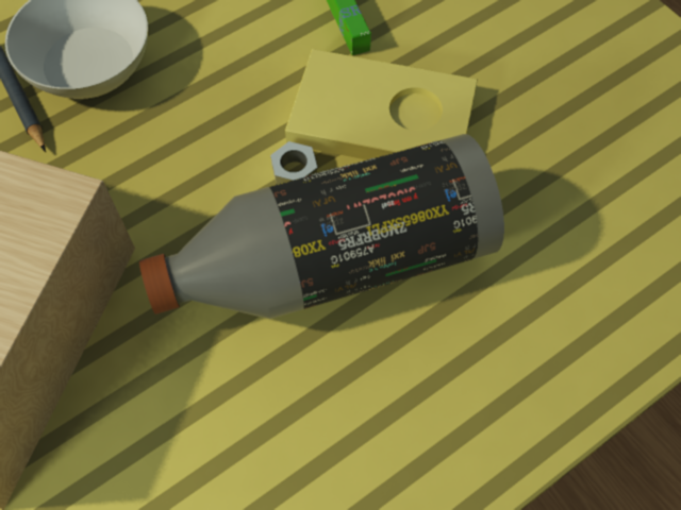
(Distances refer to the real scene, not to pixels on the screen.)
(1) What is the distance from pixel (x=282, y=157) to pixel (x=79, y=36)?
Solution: Roughly 17.5 cm
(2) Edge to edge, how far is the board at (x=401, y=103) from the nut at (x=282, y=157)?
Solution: Roughly 0.7 cm
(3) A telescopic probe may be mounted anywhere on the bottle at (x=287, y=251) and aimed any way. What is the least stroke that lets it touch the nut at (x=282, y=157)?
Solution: Roughly 2.2 cm
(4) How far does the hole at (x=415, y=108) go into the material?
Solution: Roughly 0.6 cm
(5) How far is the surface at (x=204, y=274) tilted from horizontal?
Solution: Roughly 43 degrees
